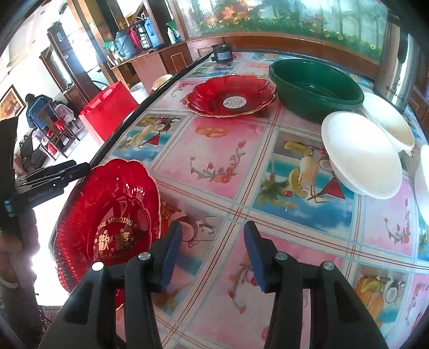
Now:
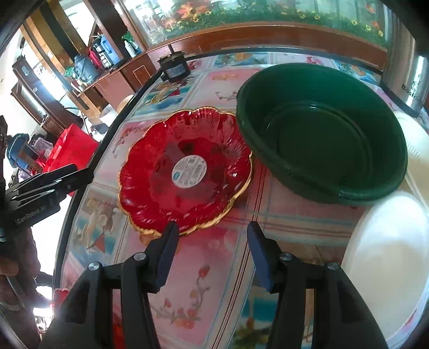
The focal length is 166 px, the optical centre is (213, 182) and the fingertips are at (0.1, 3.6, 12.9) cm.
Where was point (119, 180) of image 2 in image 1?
[182, 103]
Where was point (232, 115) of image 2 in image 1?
[265, 79]
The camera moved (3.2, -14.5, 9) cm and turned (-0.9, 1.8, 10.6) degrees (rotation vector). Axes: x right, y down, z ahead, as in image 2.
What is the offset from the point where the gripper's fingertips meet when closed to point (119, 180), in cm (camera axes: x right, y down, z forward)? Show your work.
Match in image 1: (182, 103)
Lens distortion: too large to triangulate
Estimated depth ~ 17.6 cm
Right of the camera ~ -11.2 cm
Down from the camera ~ -0.2 cm
Offset = (right, down, depth) - fingertips = (-11.2, -0.2, 17.6) - (0.1, 3.6, 12.9) = (-11.3, -3.8, 4.7) cm
If I closed now, would that point be between the fingertips? no
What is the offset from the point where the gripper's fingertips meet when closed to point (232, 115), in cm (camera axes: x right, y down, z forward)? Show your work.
Match in image 1: (265, 79)
Lens distortion: too large to triangulate
Estimated depth ~ 17.7 cm
Right of the camera ~ 2.2 cm
Down from the camera ~ -7.6 cm
Offset = (right, down, depth) - fingertips = (2.2, -7.6, 17.7) - (0.1, 3.6, 12.9) = (2.1, -11.2, 4.8) cm
If I closed now, would that point be between the fingertips? no
